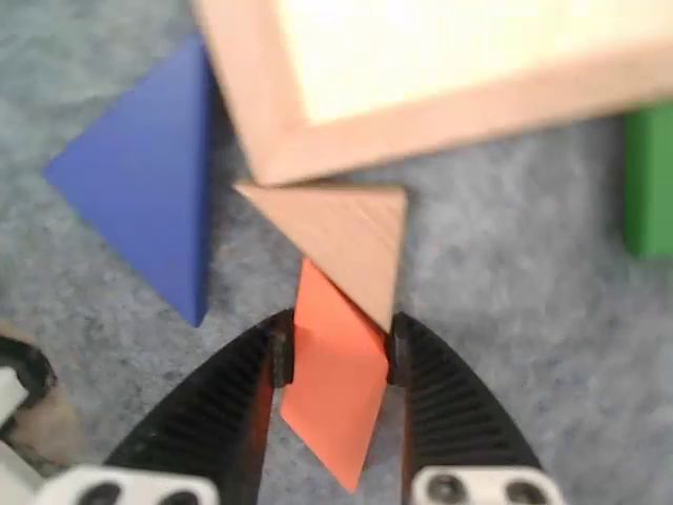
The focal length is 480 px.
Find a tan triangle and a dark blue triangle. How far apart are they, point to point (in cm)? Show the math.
Tan triangle: pixel (342, 233), depth ≈ 10.4 cm
Dark blue triangle: pixel (148, 210), depth ≈ 10.3 cm
Difference in the image plane ≈ 4.2 cm
Depth difference = 10.4 − 10.3 = 0.1 cm
Distance = √(difference in the image plane² + depth difference²) = √(4.2² + 0.1²) = 4.2 cm
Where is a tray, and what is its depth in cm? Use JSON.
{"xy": [473, 105], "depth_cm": 8.8}
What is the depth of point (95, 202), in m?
0.102
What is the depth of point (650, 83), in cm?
8.4
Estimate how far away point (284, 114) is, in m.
0.094
